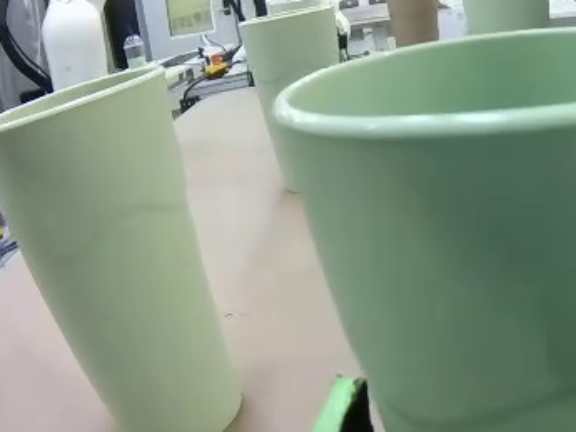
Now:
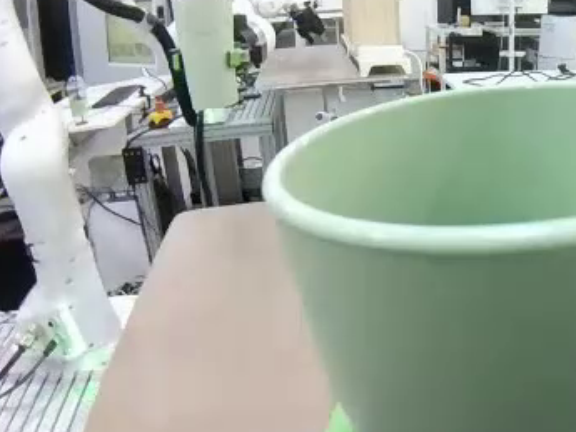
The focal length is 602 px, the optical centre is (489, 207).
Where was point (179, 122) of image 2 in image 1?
[235, 71]
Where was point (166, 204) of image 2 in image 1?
hidden
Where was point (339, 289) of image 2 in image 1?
on the gripper
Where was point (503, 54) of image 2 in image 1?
hidden
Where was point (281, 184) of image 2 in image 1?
on the gripper
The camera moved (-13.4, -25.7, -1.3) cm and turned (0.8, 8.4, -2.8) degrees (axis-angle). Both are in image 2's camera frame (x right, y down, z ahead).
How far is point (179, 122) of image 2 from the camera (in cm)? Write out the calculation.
In image 1: (235, 71)
Lens distortion: too large to triangulate
Depth by eye: about 218.9 cm
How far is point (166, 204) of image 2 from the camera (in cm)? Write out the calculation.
In image 1: hidden, so can't triangulate
Depth by eye: about 255.5 cm
